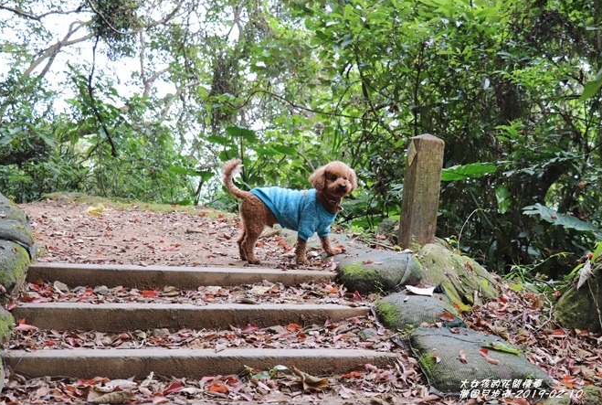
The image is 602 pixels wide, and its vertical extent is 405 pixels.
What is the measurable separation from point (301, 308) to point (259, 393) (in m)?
0.93

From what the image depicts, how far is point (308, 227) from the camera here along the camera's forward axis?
15.5 feet

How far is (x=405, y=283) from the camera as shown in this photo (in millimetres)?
4325

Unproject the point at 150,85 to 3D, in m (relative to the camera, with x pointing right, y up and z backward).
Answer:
(-3.69, 2.86, -13.92)

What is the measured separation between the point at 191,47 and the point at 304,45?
4.33 meters

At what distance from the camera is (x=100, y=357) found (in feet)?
10.5

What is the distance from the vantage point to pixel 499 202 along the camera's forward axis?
6.82 metres

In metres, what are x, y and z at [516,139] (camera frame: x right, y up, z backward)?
(2.57, 0.75, -6.69)

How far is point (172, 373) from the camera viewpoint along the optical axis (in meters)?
3.25

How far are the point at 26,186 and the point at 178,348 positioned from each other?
7.20 m

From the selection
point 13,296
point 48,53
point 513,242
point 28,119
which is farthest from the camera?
point 48,53

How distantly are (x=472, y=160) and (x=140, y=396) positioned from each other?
18.6ft

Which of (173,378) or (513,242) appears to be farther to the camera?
(513,242)

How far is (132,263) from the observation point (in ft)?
15.1

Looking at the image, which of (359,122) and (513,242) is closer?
(513,242)

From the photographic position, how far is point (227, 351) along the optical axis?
3.38 meters

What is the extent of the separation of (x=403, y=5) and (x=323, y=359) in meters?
5.20

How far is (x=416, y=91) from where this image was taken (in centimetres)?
743

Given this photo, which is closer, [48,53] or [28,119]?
[28,119]

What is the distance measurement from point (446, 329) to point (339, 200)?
150 centimetres

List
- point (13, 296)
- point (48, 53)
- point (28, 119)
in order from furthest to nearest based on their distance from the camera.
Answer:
point (48, 53) > point (28, 119) > point (13, 296)

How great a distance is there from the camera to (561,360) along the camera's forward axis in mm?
3753

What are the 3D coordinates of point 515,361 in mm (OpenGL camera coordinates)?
(1291, -956, -3385)
